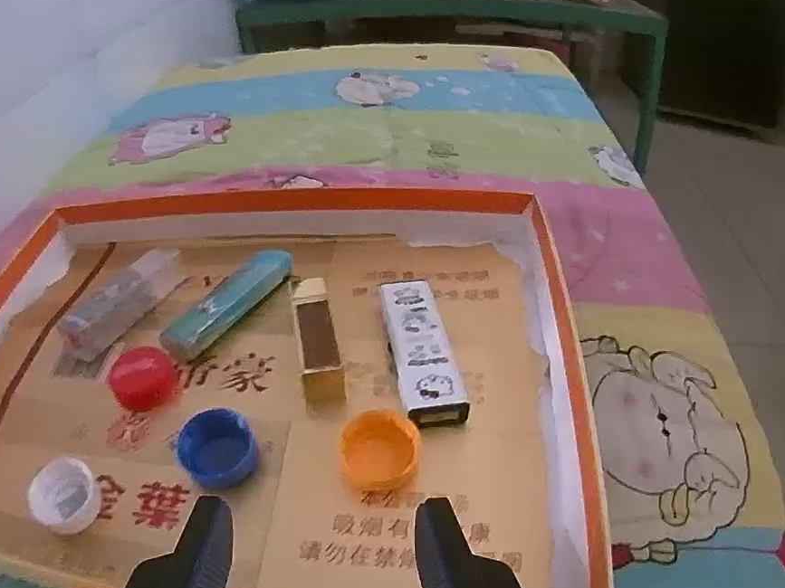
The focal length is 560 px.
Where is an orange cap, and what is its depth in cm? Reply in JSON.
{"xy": [380, 444], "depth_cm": 20.9}
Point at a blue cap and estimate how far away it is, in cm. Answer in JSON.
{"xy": [217, 447], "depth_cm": 21.6}
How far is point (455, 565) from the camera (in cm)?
9.1
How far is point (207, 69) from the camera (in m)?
0.63
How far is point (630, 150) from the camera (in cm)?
141.1
